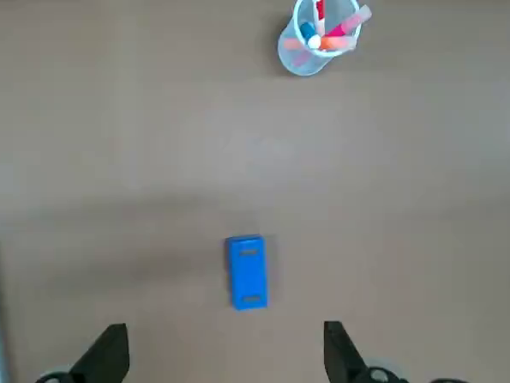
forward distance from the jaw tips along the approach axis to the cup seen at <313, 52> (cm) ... 30.0
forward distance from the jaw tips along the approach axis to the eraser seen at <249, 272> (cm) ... 33.8
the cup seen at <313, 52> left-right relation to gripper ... right
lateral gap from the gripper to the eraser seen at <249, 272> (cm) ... right 1.1
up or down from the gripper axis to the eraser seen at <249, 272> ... down
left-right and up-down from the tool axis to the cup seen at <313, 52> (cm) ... right 9.3; up 22.2
